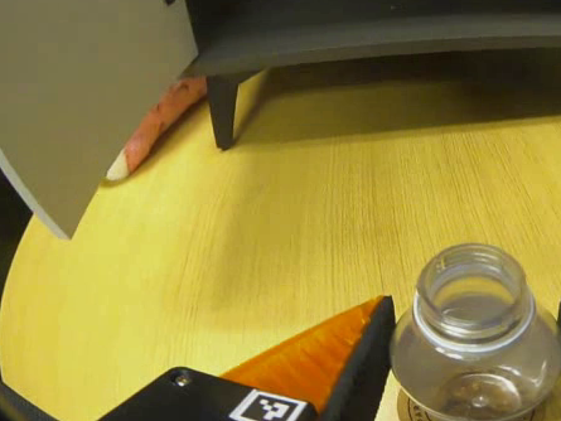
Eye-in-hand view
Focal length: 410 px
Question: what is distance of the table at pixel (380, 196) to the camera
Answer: 13.4 in or so.

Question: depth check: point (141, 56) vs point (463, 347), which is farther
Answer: I think point (141, 56).

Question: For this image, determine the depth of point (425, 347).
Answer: It's about 4.3 in away.

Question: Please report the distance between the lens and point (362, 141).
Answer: I'd estimate 15.5 in.

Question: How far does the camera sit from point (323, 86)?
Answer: Depth: 19.1 in.

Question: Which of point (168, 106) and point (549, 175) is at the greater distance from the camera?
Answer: Point (168, 106) lies farther out.

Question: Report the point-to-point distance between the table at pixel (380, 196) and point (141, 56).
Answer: It comes to 9.4 in.

